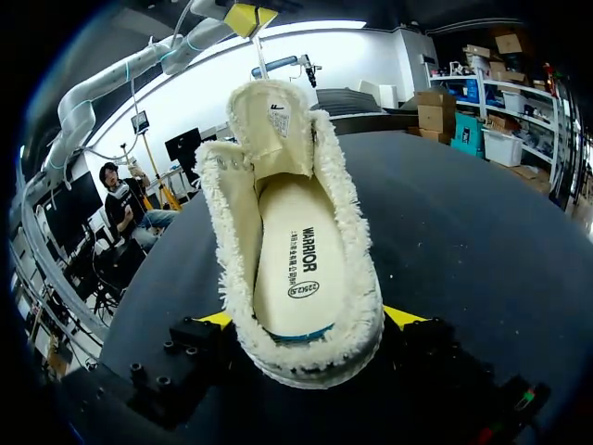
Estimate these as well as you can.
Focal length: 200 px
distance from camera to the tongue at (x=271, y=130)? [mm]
131 millimeters
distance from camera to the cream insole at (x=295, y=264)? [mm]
105 millimeters
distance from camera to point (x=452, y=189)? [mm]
204 millimeters
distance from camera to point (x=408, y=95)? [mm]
2339 millimeters
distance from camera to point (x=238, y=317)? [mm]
65 millimeters
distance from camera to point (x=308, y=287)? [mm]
90 millimeters
